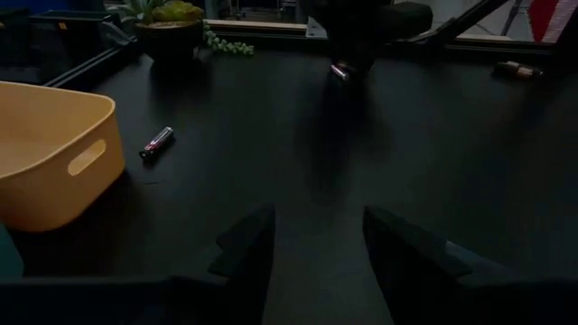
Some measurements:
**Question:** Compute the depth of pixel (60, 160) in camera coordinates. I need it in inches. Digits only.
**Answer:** 7.1

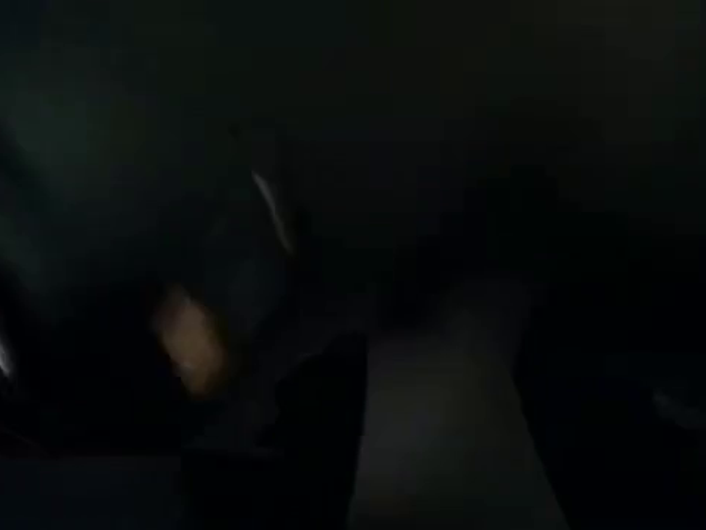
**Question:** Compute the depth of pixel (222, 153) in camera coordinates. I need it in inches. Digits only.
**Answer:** 5.0

